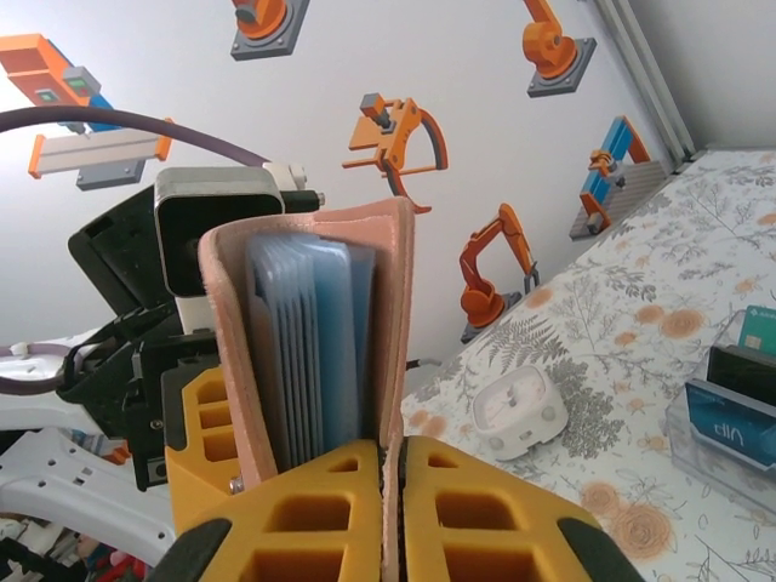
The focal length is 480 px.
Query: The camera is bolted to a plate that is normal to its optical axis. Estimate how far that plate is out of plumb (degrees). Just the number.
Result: 19
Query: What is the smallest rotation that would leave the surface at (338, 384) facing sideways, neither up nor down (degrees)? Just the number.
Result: 8
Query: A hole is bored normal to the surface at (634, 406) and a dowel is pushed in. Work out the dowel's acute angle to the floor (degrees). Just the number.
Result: 90
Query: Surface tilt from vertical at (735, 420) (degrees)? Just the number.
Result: 24
